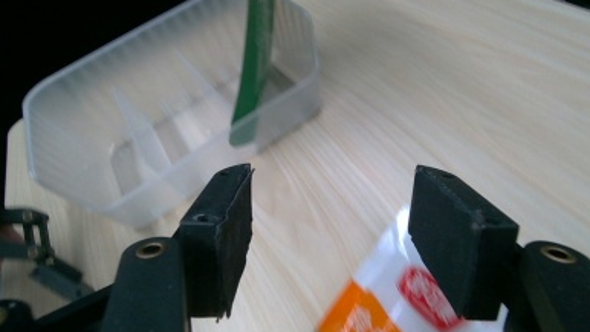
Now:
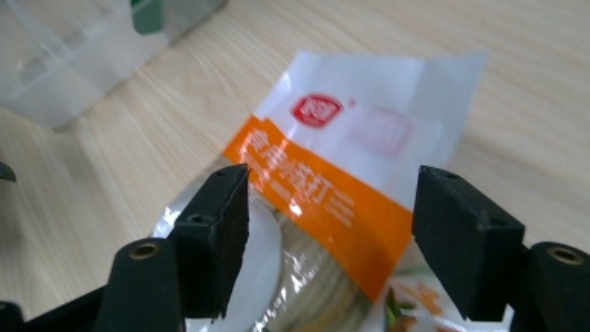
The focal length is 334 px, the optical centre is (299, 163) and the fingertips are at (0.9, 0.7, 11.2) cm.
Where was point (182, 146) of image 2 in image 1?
[264, 281]
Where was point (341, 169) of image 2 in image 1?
out of view
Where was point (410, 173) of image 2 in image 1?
out of view
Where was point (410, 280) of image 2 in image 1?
out of view
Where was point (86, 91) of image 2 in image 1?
[172, 197]
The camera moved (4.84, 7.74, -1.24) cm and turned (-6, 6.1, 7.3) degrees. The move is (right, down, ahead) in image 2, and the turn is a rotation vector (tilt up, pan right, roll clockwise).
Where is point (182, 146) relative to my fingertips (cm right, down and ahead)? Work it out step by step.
Match in image 1: (264, 281)
Lens distortion: small
Corrected for the turn = (264, 281) rotated by (6, -6.1, -7.3) degrees = (242, 250)
Disparity in y = 250 - 146 = 104 px
Pixels from centre = 250 - 163 = 87 px
Depth = (focal length * move down - pixels from centre * move ahead) / disparity = (334 * 7.74 - 87 * (-1.24)) / 104 = (2585.16 - (-107.88)) / 104 = 2693.04 / 104 = 25.9 cm
Right of the camera = (x - centre x) * depth / focal length = (182 - 299) * 25.9 / 334 = -9.1 cm
Down from the camera = (y - centre y) * depth / focal length = (146 - 163) * 25.9 / 334 = -1.3 cm
Offset = (right, down, depth) - fingertips = (-9.1, -1.3, 25.9) - (0.9, 0.7, 11.2) = (-10.0, -2.0, 14.7) cm
Would closing now pinch that exact spot? no
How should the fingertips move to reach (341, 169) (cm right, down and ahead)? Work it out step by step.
Match in image 1: out of view, so can't triangulate
Estimated depth: about 16.8 cm
Right of the camera = (x - centre x) * depth / focal length = (341 - 299) * 16.8 / 334 = 2.1 cm
Down from the camera = (y - centre y) * depth / focal length = (169 - 163) * 16.8 / 334 = 0.3 cm
Offset = (right, down, depth) - fingertips = (2.1, 0.3, 16.8) - (0.9, 0.7, 11.2) = (1.2, -0.4, 5.6) cm
Would closing now pinch that exact spot? no
